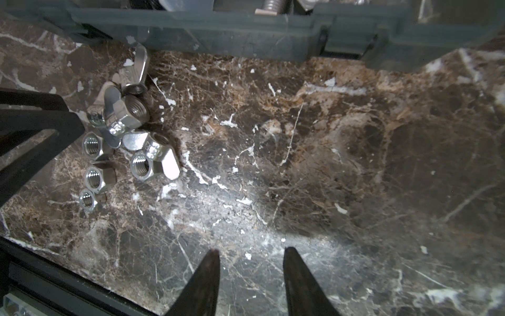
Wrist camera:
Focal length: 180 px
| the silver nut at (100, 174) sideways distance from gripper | 14 cm to the left. |
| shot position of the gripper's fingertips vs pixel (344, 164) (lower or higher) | Lower. |
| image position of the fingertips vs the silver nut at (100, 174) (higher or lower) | Lower. |
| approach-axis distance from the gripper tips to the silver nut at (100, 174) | 8 cm. |
